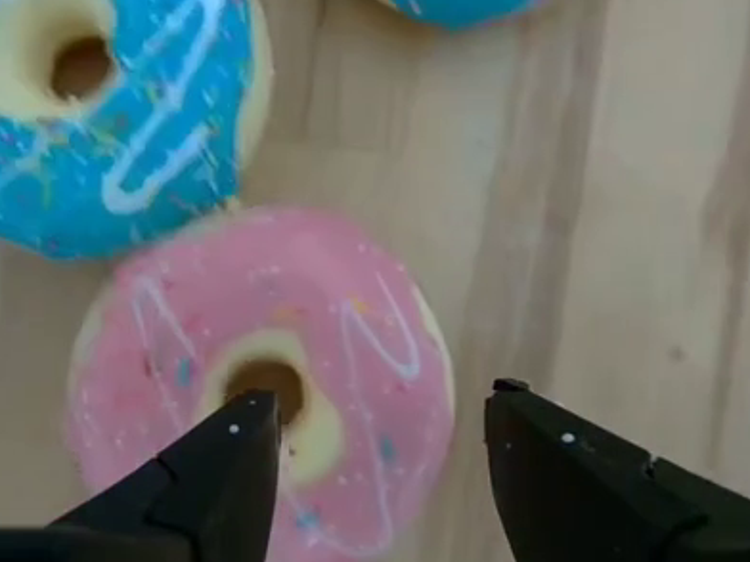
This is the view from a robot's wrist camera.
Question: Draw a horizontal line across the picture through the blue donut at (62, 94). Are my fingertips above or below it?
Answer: In the picture, the fingertips are below the blue donut at (62, 94).

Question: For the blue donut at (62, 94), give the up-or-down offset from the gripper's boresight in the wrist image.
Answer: Estimate: 50 mm up.

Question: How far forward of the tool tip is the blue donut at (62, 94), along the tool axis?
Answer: Approximately 45 mm.

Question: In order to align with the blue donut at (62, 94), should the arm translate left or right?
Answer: Left, judging by the image.

